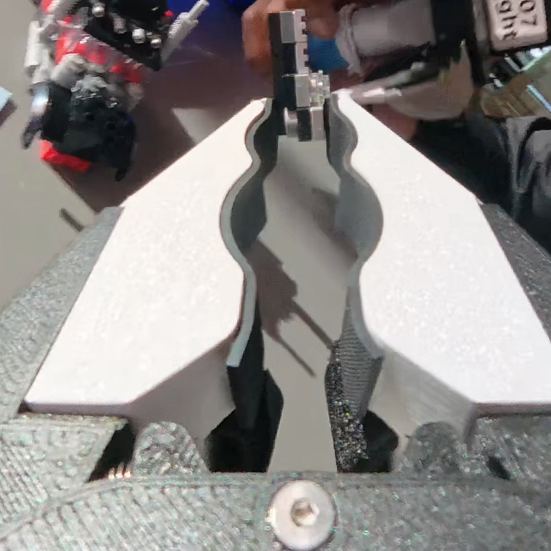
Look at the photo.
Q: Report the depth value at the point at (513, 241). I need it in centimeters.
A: 8.6 cm.
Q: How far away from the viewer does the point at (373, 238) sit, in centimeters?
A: 9.2 cm.
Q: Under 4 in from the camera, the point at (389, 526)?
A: Yep.
